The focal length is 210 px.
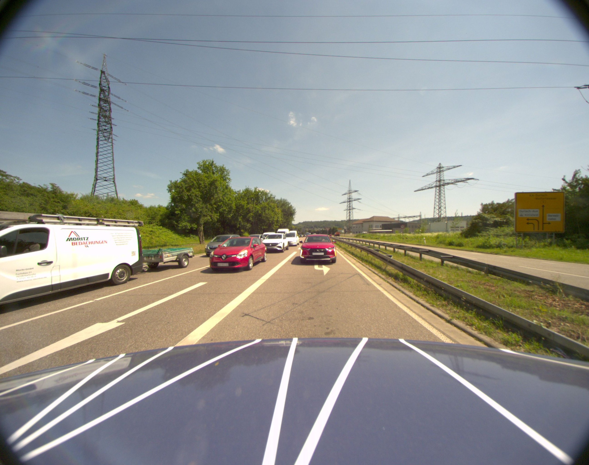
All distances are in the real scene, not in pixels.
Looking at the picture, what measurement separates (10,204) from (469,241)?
38905mm

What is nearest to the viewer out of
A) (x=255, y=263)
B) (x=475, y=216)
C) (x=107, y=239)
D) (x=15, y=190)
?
(x=107, y=239)

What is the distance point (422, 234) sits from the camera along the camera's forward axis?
41200 mm

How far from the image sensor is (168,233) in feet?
98.3

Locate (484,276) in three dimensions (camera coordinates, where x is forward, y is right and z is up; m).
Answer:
(6.61, 6.04, -1.35)

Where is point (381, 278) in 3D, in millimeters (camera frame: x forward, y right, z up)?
(7195, 2992, -1511)

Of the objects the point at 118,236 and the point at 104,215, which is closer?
the point at 118,236

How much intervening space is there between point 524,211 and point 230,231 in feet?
177

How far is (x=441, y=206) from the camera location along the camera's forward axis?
64230 mm

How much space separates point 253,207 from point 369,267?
2955 centimetres

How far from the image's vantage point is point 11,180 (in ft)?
46.3

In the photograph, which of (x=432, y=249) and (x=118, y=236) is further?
(x=432, y=249)

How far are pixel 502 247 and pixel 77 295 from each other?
28.8 metres

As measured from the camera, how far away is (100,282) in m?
6.01

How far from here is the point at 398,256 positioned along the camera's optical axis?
1319cm

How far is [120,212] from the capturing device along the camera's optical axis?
25.2 meters

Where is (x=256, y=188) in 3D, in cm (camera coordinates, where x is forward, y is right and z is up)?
(4099, -782, 911)

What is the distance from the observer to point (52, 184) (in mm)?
16313

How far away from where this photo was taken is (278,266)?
408 inches

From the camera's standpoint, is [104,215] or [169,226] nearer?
[104,215]

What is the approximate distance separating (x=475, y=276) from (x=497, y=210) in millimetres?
35433

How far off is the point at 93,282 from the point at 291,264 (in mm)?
7535

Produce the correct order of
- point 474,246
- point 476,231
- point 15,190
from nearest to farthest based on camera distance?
point 15,190 → point 474,246 → point 476,231
